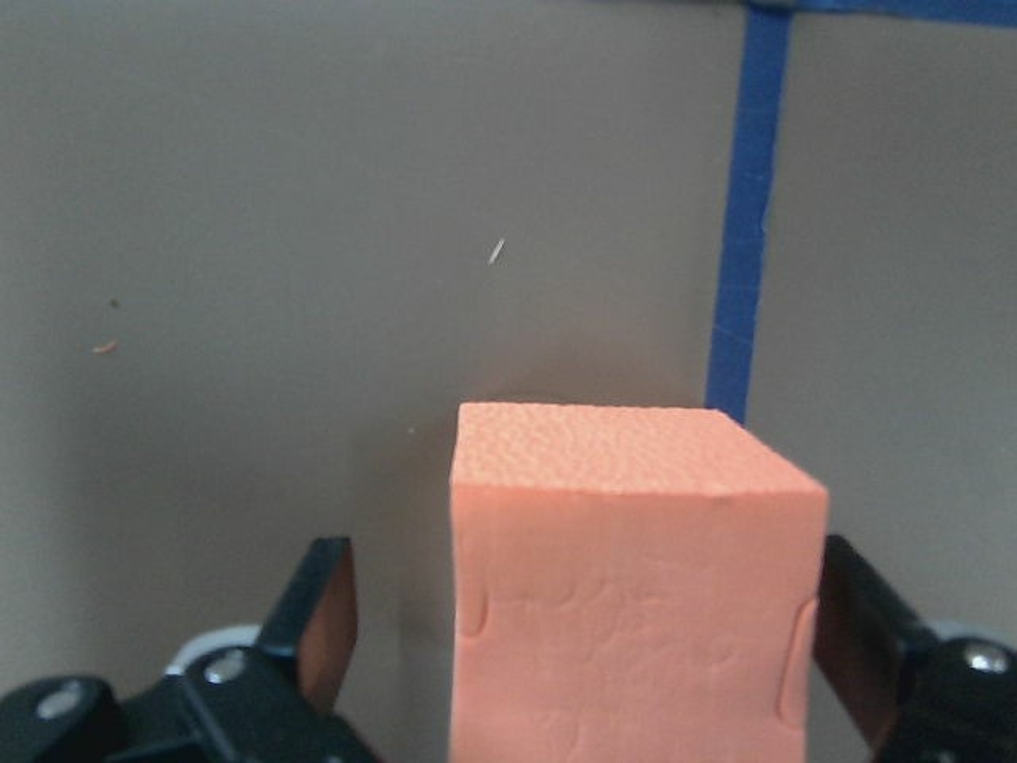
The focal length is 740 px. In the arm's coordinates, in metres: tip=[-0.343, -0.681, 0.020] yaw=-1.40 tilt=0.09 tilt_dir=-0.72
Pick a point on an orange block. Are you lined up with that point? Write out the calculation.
Orange block: at (641, 544)
Where the gripper would land: (574, 559)
Error right in the image ≈ 0.004 m
Error up in the image ≈ 0.020 m
Image right, in the arm's axes = (cos(yaw), sin(yaw)) = (cos(-1.40), sin(-1.40)) = (0.170, -0.985)
Image up, in the arm's axes = (-sin(yaw), cos(yaw)) = (0.985, 0.170)
Move = error right × image right + error up × image up = 0.004 × (0.170, -0.985) + 0.020 × (0.985, 0.170) = (0.020, -0.001) m
Goal = tip + move = (-0.343, -0.681) + (0.020, -0.001) = (-0.323, -0.682) m
Distance to move = √(0.020² + (-0.001)²) = 0.02002 m
Lined up (within 0.02 m)? 0.02002 ≥ 0.02, so no
